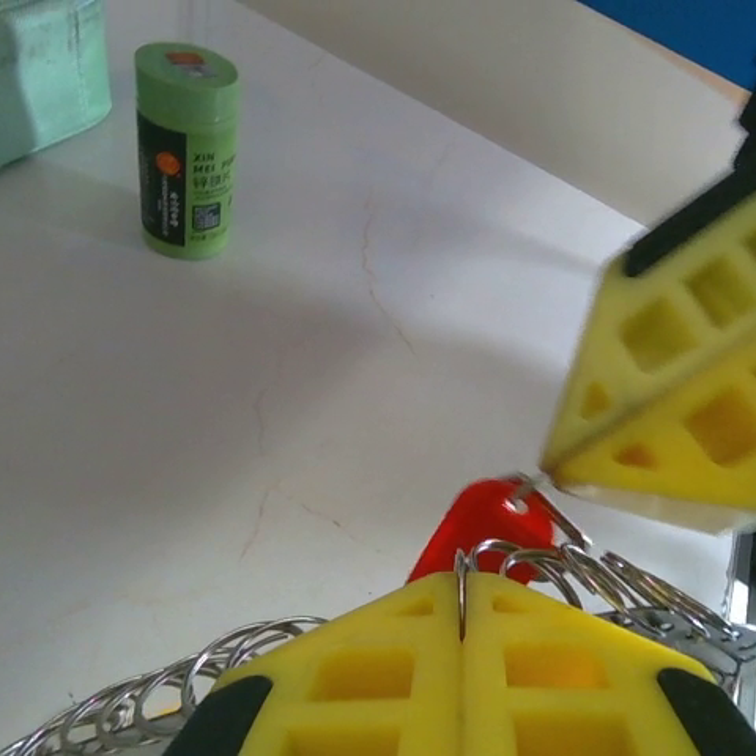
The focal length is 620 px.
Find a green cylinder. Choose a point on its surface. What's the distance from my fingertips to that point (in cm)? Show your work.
Where the fingertips would meet: pixel (464, 607), depth ≈ 9.4 cm
Green cylinder: pixel (189, 85), depth ≈ 30.0 cm
Ahead = object depth - fingertip depth = 30.0 - 9.4 = 20.6 cm
Right of the fingertips ≈ -13.1 cm
Down from the fingertips ≈ -17.7 cm
Total distance = √(ahead² + right² + down²) = √(20.6² + (-13.1)² + (-17.7)²) = 30.2 cm
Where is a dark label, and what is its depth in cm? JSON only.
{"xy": [161, 145], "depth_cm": 31.7}
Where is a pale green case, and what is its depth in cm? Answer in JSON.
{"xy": [29, 59], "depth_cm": 35.0}
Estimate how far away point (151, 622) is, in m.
0.235
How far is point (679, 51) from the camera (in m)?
0.582
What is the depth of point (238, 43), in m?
0.587
